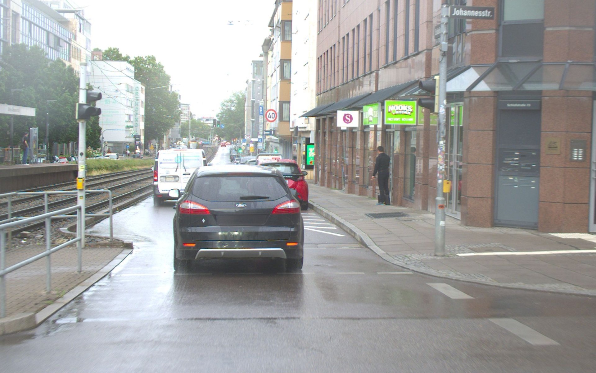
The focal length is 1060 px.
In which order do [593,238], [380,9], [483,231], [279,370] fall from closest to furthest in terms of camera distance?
[279,370] → [593,238] → [483,231] → [380,9]

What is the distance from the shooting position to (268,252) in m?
13.6

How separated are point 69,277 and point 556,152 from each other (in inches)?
403

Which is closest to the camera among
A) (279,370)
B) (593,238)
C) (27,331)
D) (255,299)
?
(279,370)

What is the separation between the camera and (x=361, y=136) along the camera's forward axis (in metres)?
42.2

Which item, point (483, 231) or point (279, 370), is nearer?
point (279, 370)

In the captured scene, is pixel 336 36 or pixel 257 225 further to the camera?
pixel 336 36

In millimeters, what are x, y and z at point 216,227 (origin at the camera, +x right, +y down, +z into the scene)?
(-1018, 570, 13673)

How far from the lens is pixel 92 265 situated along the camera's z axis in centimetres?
1492

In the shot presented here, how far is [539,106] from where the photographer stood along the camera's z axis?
20352mm

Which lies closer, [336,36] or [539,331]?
[539,331]

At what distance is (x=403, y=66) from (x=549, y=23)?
35.8ft

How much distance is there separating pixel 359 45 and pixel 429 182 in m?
17.2

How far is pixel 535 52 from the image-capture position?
67.1 feet

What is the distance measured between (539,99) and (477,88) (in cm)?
123

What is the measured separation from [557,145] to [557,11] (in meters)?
2.50

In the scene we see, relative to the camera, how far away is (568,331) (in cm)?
947

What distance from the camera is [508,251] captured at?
16877 millimetres

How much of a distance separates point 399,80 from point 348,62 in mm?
15884

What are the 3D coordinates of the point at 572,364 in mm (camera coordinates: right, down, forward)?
(2122, 1381, 8157)

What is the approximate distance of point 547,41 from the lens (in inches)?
800

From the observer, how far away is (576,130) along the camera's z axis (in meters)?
19.8

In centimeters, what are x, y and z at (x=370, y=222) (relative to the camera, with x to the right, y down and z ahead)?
(160, 84, 2269)
